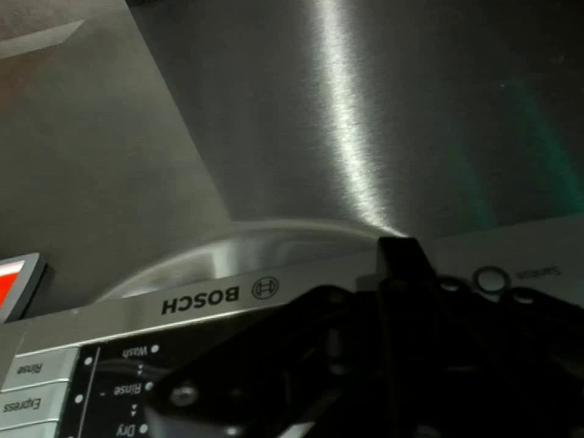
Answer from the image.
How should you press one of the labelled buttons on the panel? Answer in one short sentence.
I should push it gently and squarely with a closed fingertip, then let go.
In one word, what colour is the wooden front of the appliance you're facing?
Silver-metal
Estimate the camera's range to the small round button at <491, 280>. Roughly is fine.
Approximately 16 cm
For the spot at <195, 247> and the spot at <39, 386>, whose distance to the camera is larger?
The spot at <195, 247>
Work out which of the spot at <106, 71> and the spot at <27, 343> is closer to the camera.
The spot at <27, 343>
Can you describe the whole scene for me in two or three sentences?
I'm looking closely at a brushed metal appliance with a Bosch control panel, which appears upside down from my view. My dark gripper covers part of the panel at the bottom of the image. A bright streak of light reflects off the metal, and a bit of something red and white shows at the left edge.
